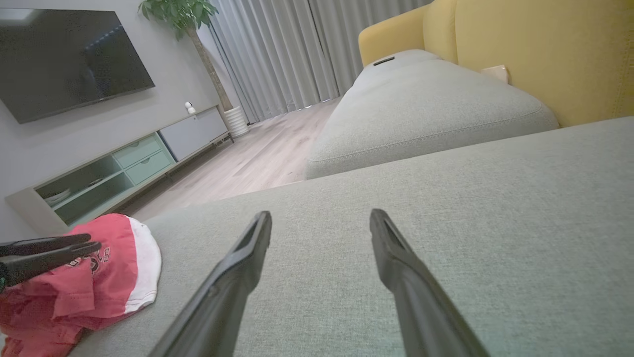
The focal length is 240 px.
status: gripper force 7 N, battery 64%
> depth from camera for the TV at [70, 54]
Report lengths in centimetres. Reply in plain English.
I'd say 181.8 cm.
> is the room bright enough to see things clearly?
yes, the room is evenly lit and most things are easy to make out.
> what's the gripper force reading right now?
the gripper force is 7 N.
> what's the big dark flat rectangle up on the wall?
it's a wall-mounted tv.
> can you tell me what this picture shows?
it's a living room seen from just above a grey sofa seat, with two dark gripper fingers in front, a red and white cloth item on the left, and a tv, a low cabinet, a plant and grey curtains behind.
